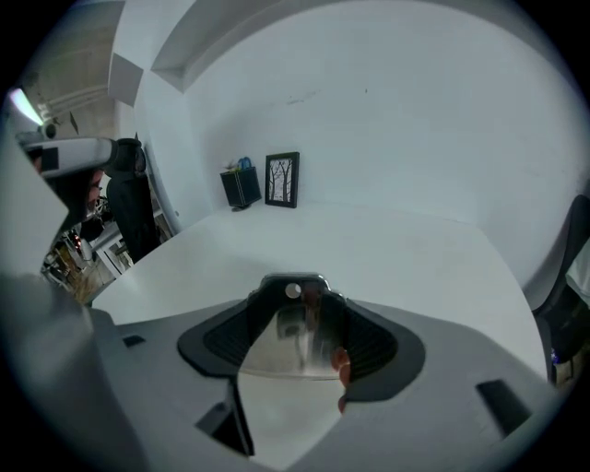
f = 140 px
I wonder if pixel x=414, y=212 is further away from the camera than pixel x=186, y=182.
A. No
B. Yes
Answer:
A.
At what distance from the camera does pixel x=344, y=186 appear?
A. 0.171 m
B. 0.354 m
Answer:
B.
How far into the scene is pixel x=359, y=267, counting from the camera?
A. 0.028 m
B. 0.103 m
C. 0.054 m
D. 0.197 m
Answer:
D.
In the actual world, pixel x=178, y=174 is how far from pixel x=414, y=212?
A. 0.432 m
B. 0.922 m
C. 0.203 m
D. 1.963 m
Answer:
B.
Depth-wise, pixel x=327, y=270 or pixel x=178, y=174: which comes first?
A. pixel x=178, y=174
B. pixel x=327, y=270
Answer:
B.
